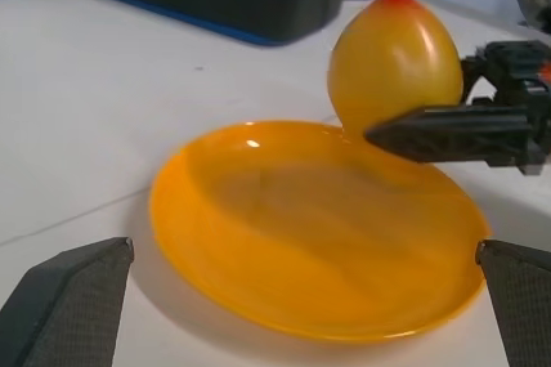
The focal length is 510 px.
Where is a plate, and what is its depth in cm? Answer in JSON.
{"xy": [318, 235], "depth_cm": 29.7}
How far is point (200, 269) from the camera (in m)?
0.255
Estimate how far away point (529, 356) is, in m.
0.084
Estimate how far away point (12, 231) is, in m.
0.276
